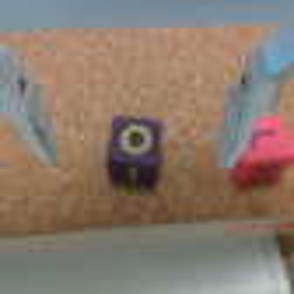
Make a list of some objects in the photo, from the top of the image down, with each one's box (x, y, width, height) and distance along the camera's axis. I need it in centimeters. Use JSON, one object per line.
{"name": "purple cube", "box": [108, 116, 53, 70], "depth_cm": 24.2}
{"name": "pink cube", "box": [231, 116, 63, 66], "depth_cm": 24.4}

